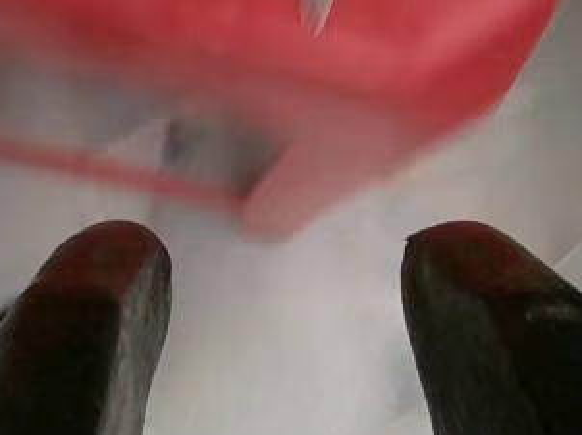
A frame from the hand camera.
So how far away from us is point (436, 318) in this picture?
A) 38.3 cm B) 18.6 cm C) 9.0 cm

C

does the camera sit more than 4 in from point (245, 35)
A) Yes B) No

A

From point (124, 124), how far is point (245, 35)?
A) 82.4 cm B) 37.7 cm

B

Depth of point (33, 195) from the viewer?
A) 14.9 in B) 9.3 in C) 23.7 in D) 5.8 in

C

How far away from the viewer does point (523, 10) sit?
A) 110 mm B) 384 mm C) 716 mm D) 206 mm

D

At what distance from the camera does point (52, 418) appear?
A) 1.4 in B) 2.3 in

B

